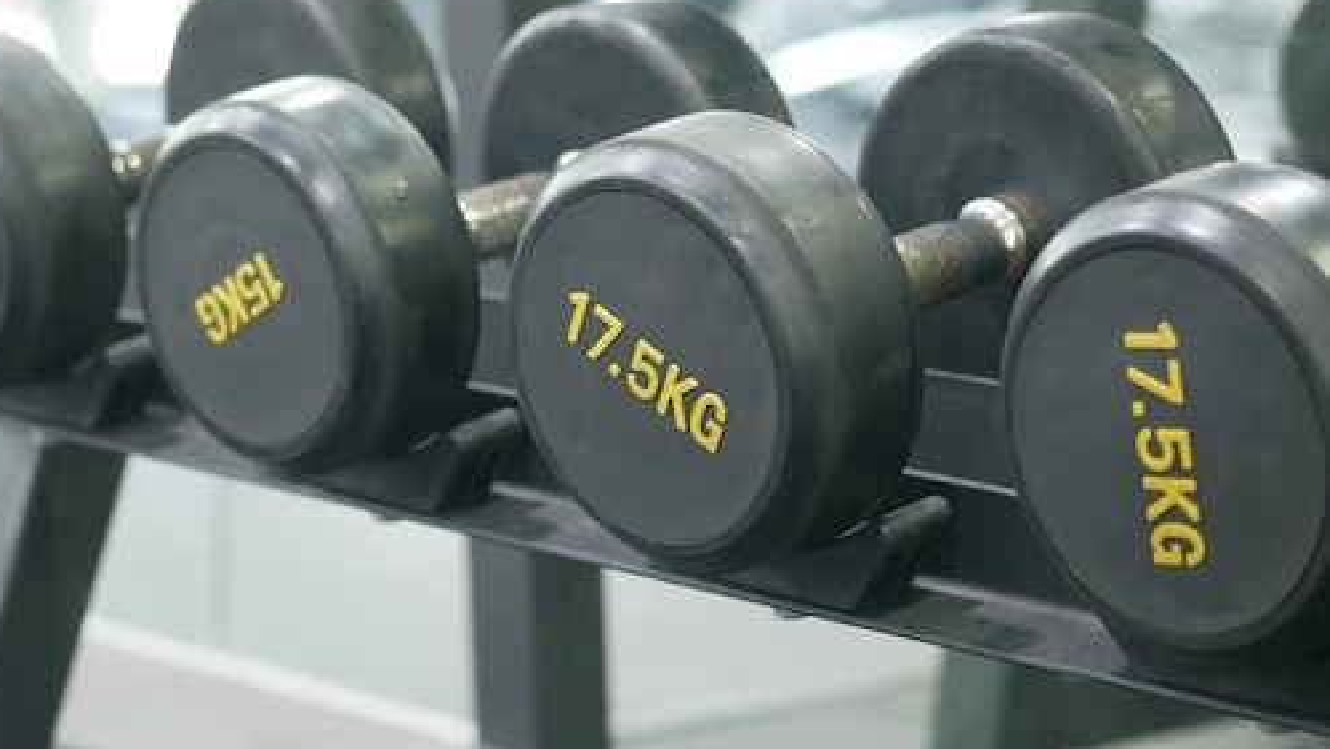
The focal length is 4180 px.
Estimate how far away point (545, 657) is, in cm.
199.0
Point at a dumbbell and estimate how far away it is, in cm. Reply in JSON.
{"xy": [808, 286], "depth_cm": 144.4}
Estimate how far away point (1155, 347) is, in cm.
137.1
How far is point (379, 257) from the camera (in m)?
1.558
